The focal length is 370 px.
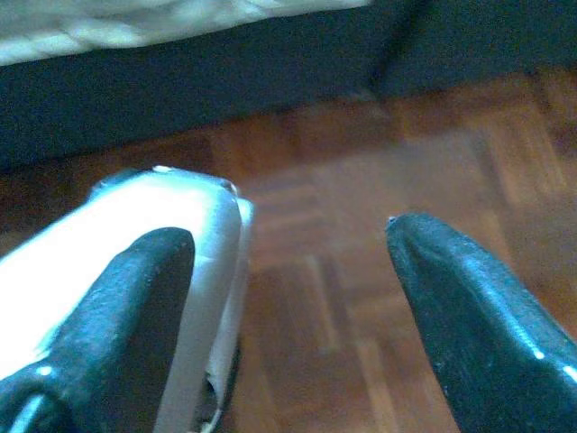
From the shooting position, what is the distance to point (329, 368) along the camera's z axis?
49.0 centimetres

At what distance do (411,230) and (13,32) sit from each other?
32.2cm

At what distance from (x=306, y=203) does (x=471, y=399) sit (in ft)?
1.51

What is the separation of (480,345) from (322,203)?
0.47 m

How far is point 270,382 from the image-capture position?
478mm

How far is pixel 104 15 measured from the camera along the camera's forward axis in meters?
0.27

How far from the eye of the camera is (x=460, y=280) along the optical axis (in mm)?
66

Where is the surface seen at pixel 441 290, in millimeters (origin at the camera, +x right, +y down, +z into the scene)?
(31, 16, 73)

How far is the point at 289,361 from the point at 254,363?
0.05 m

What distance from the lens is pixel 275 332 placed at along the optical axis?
488mm

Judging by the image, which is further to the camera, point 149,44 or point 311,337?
point 311,337

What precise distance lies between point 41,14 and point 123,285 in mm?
286

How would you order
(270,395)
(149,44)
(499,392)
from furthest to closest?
1. (270,395)
2. (149,44)
3. (499,392)

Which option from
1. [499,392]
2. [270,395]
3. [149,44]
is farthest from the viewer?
[270,395]

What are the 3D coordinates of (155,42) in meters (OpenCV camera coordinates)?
(-0.115, -0.147, 0.311)

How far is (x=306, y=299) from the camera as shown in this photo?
1.635 feet

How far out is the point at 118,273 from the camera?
0.07 metres

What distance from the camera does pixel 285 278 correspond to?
0.50m

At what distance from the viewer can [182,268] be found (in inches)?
3.59

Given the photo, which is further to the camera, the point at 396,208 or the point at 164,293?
the point at 396,208

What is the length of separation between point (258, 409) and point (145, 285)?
18.63 inches

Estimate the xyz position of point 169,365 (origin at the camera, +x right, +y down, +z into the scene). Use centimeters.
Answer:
(-2.7, 3.5, 8.2)

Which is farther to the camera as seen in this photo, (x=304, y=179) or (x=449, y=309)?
(x=304, y=179)
